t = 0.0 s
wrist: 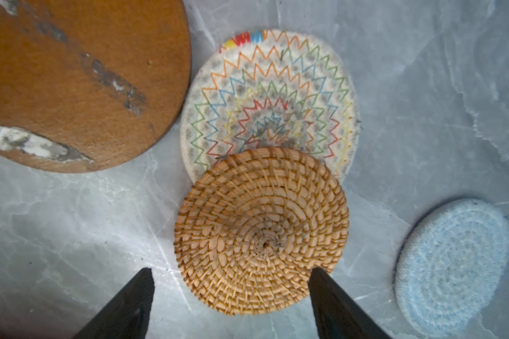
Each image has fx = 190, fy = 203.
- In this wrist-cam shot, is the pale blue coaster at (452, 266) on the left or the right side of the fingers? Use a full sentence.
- Horizontally, the pale blue coaster at (452, 266) is offset from the gripper to the right.
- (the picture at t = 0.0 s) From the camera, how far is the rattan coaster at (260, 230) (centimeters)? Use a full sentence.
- From the look of it, the rattan coaster at (260, 230) is 11.5 cm from the camera.
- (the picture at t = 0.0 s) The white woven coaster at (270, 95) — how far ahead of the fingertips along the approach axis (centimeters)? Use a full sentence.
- The axial distance from the jaws to the white woven coaster at (270, 95) is 5.0 cm.
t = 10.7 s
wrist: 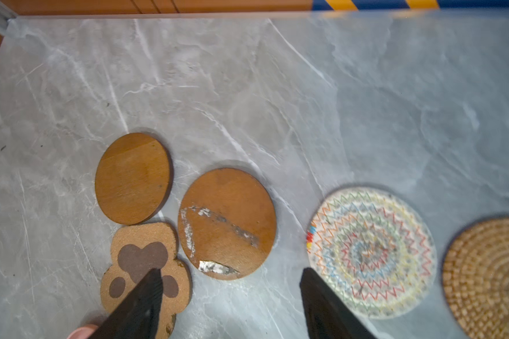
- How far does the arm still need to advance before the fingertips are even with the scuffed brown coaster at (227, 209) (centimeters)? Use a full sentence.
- Measured along the approach axis, the fingertips are short of the scuffed brown coaster at (227, 209) by 10.5 cm.
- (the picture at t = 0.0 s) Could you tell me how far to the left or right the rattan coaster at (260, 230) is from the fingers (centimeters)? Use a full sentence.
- Centering the tool tip on the rattan coaster at (260, 230) calls for a sideways translation of 1.7 cm right.
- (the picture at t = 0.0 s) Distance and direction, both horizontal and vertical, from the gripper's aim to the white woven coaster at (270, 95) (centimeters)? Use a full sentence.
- In the wrist camera view, aligning the jaws with the white woven coaster at (270, 95) takes a move of 2.1 cm right and 7.2 cm up.
